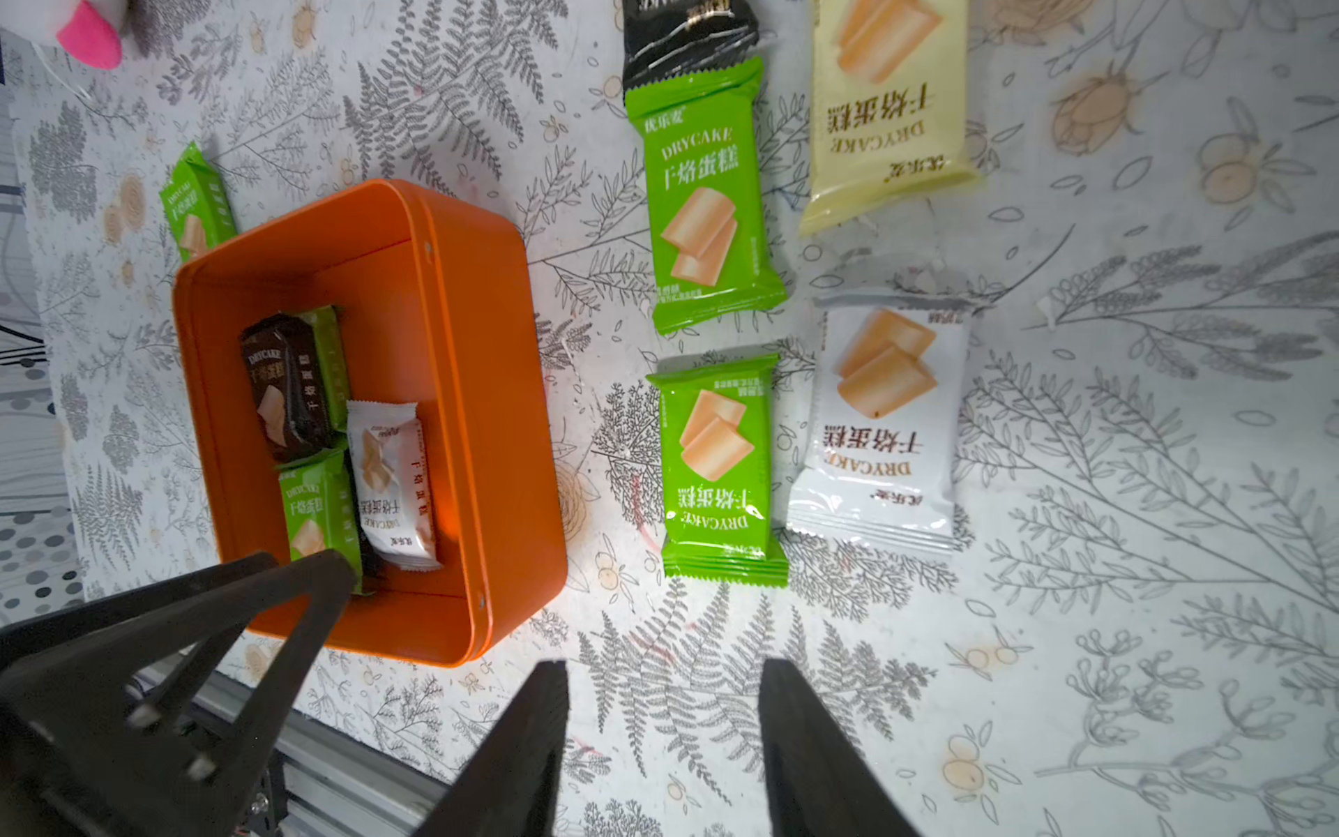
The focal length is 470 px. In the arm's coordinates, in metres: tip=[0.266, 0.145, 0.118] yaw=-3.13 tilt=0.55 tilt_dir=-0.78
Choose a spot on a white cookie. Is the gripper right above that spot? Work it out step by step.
White cookie: at (880, 421)
Spot straight below the gripper: (759, 546)
Offset right in the image: about 0.040 m
Offset up in the image: about 0.046 m
Image right, in the arm's axes = (cos(yaw), sin(yaw)) = (cos(-3.13), sin(-3.13)) = (-1.000, -0.012)
Image up, in the arm's axes = (-sin(yaw), cos(yaw)) = (0.012, -1.000)
Move = offset right * image right + offset up * image up = 0.040 * (-1.000, -0.012) + 0.046 * (0.012, -1.000) = (-0.039, -0.046) m
New position = tip + move = (0.266, 0.145) + (-0.039, -0.046) = (0.227, 0.099) m
Distance to move = sqrt((-0.039)^2 + (-0.046)^2) = 0.060 m
Lined up (within 0.02 m)? 0.060 >= 0.02, so no
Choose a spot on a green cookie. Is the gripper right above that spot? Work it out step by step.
Green cookie: at (722, 464)
Spot straight below the gripper: (759, 546)
Offset right in the image: about -0.015 m
Offset up in the image: about 0.027 m
Image right, in the arm's axes = (cos(yaw), sin(yaw)) = (cos(-3.13), sin(-3.13)) = (-1.000, -0.012)
Image up, in the arm's axes = (-sin(yaw), cos(yaw)) = (0.012, -1.000)
Move = offset right * image right + offset up * image up = -0.015 * (-1.000, -0.012) + 0.027 * (0.012, -1.000) = (0.015, -0.027) m
New position = tip + move = (0.266, 0.145) + (0.015, -0.027) = (0.281, 0.118) m
Distance to move = sqrt(0.015^2 + (-0.027)^2) = 0.031 m
Lined up (within 0.02 m)? 0.031 >= 0.02, so no
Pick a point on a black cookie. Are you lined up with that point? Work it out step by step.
Black cookie: at (688, 37)
Spot straight below the gripper: (759, 546)
Offset right in the image: about -0.028 m
Offset up in the image: about 0.169 m
Image right, in the arm's axes = (cos(yaw), sin(yaw)) = (cos(-3.13), sin(-3.13)) = (-1.000, -0.012)
Image up, in the arm's axes = (-sin(yaw), cos(yaw)) = (0.012, -1.000)
Move = offset right * image right + offset up * image up = -0.028 * (-1.000, -0.012) + 0.169 * (0.012, -1.000) = (0.030, -0.169) m
New position = tip + move = (0.266, 0.145) + (0.030, -0.169) = (0.296, -0.024) m
Distance to move = sqrt(0.030^2 + (-0.169)^2) = 0.172 m
Lined up (within 0.02 m)? 0.172 >= 0.02, so no
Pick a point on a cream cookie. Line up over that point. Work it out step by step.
Cream cookie: at (886, 109)
Spot straight below the gripper: (759, 546)
Offset right in the image: about 0.037 m
Offset up in the image: about 0.136 m
Image right, in the arm's axes = (cos(yaw), sin(yaw)) = (cos(-3.13), sin(-3.13)) = (-1.000, -0.012)
Image up, in the arm's axes = (-sin(yaw), cos(yaw)) = (0.012, -1.000)
Move = offset right * image right + offset up * image up = 0.037 * (-1.000, -0.012) + 0.136 * (0.012, -1.000) = (-0.035, -0.136) m
New position = tip + move = (0.266, 0.145) + (-0.035, -0.136) = (0.231, 0.009) m
Distance to move = sqrt((-0.035)^2 + (-0.136)^2) = 0.140 m
Lined up before moving (within 0.02 m)? 0.140 >= 0.02, so no
